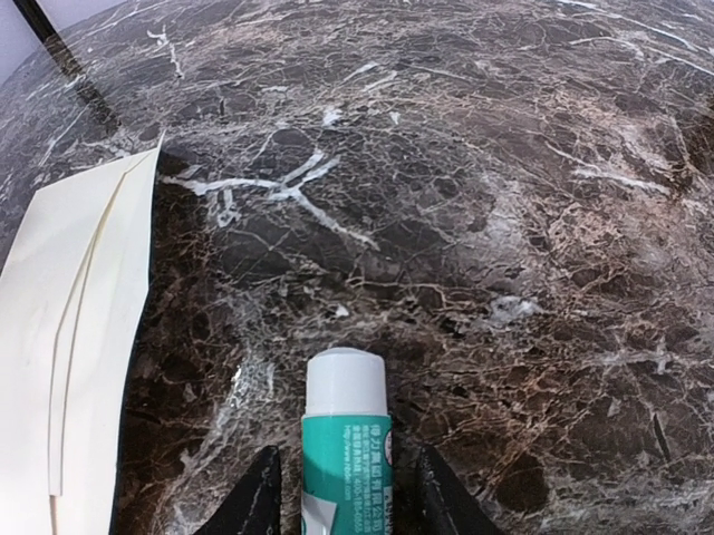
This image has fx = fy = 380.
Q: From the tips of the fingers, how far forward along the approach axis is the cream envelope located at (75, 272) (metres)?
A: About 0.08 metres along the axis.
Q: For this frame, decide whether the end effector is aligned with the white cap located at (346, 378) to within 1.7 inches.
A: Yes
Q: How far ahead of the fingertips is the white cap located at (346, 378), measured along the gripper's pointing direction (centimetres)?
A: 1 centimetre or so.
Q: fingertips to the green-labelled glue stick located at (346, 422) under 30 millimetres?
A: Yes
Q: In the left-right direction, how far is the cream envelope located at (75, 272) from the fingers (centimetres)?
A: 13 centimetres to the left, approximately.
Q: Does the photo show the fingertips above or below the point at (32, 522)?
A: In the photo, the fingertips are above the point at (32, 522).
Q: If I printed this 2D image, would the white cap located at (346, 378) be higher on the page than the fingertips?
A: Yes.
